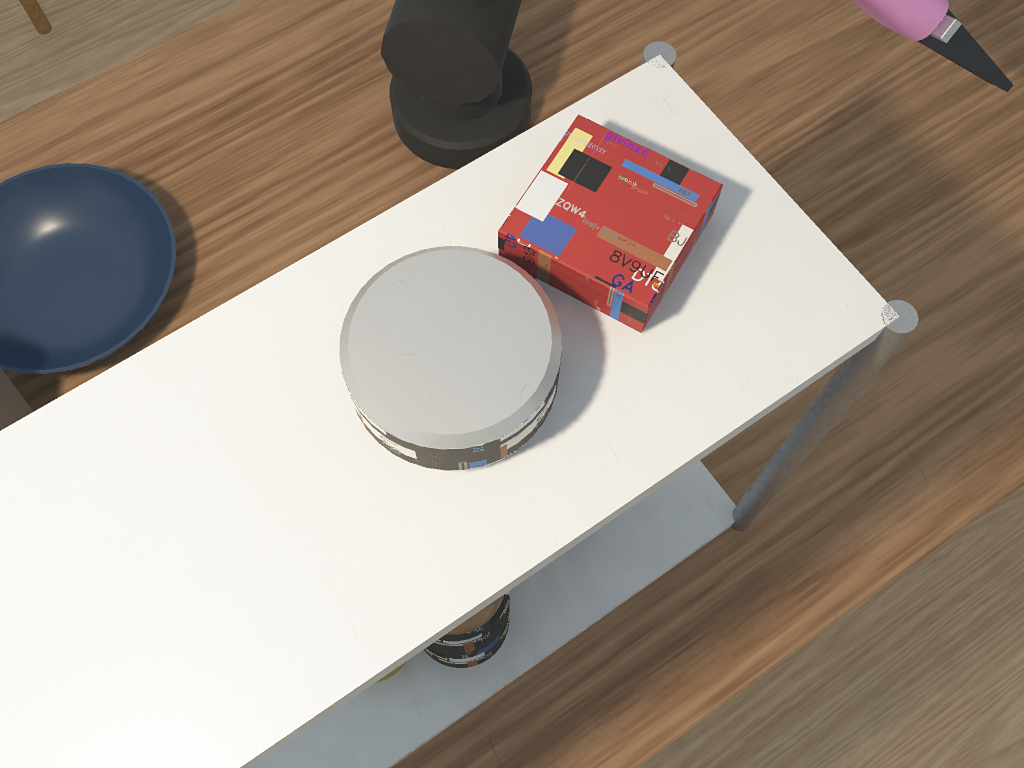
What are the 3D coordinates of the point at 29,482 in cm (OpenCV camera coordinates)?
(-18.9, 3.9, 41.2)

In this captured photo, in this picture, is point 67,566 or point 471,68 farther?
point 471,68

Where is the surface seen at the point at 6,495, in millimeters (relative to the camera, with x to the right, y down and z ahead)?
(-197, 43, 410)

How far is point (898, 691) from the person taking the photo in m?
1.572

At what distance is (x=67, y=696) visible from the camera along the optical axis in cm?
38.1

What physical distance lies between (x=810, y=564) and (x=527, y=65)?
0.471 meters

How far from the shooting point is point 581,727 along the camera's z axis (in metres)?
0.691

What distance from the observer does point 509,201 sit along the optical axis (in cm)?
46.2

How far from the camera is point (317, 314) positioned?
44.0 cm

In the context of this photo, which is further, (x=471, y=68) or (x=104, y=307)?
(x=104, y=307)

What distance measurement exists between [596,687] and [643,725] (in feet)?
0.127

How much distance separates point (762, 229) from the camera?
457 mm

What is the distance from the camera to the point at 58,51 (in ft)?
6.610

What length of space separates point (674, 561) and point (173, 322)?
0.413 m

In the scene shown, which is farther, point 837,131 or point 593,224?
point 837,131

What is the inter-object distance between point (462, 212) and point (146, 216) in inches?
17.15

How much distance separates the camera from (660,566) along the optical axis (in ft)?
2.353
